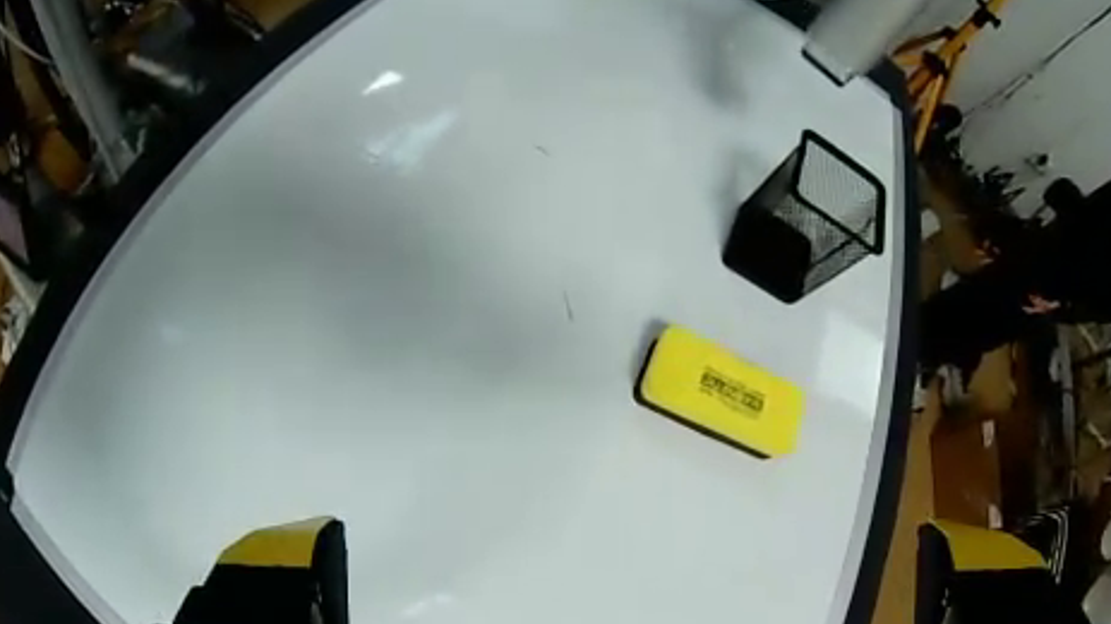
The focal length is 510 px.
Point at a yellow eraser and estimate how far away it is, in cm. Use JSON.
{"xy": [701, 385], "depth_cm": 30.1}
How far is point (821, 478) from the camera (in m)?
0.336
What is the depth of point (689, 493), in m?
0.300
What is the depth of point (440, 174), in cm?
32.4
